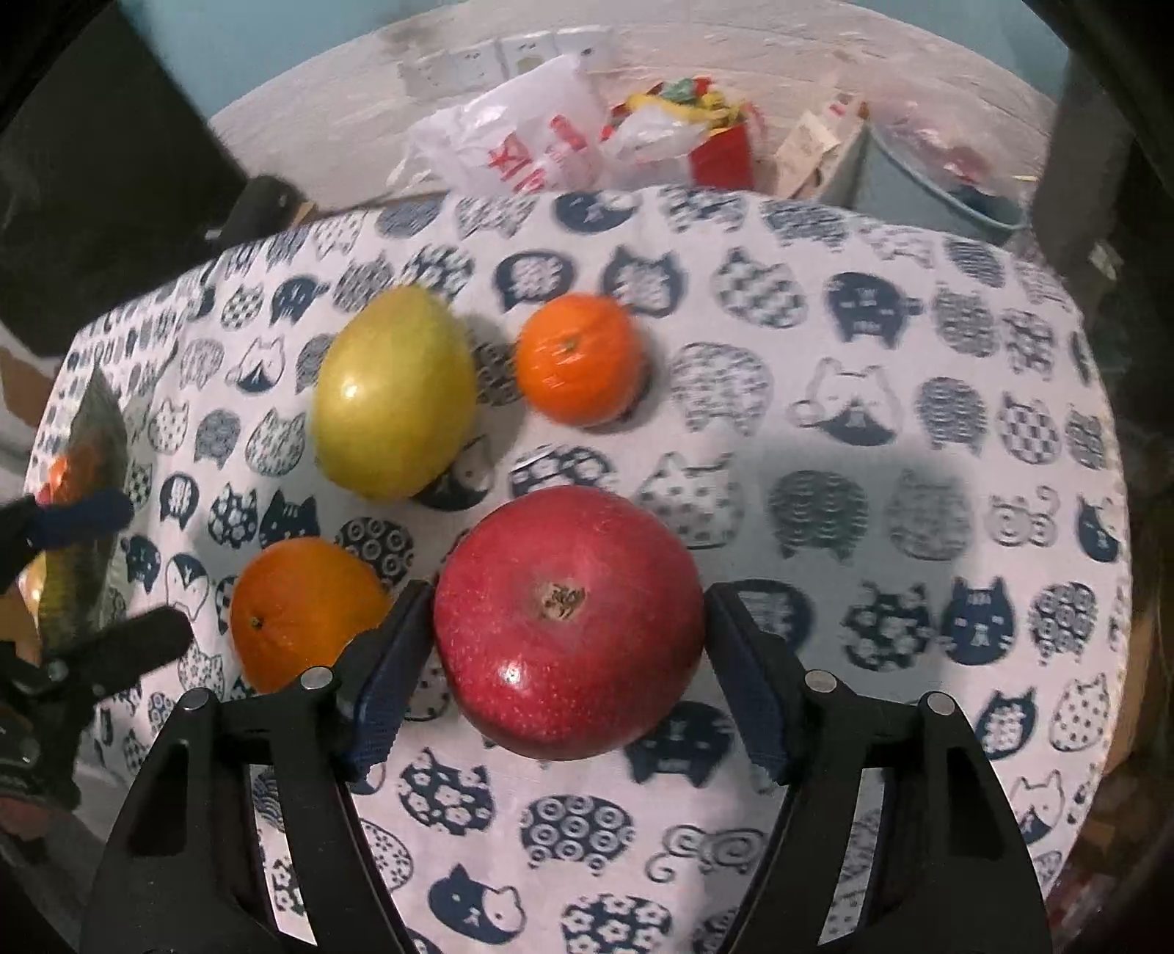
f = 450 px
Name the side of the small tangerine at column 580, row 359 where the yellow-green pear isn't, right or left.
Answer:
Right
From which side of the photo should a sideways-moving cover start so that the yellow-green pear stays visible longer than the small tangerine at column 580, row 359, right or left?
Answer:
Right
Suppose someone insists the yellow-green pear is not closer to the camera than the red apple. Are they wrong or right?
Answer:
Right
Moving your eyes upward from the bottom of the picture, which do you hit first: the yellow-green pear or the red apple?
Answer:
The red apple
